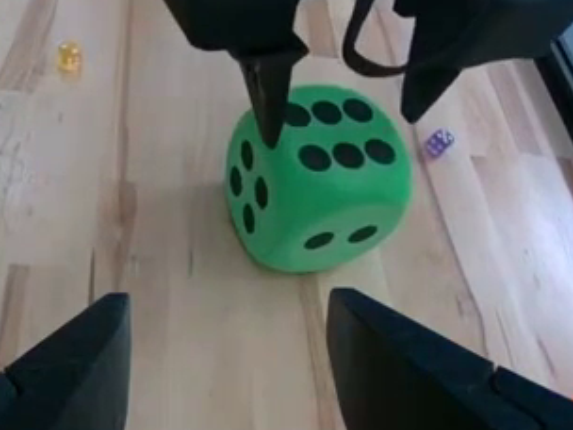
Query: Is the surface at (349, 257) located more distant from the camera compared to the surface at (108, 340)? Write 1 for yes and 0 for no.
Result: 1
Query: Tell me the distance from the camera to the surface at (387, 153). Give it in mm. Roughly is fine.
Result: 328 millimeters
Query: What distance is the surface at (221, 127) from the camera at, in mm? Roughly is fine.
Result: 414 millimeters
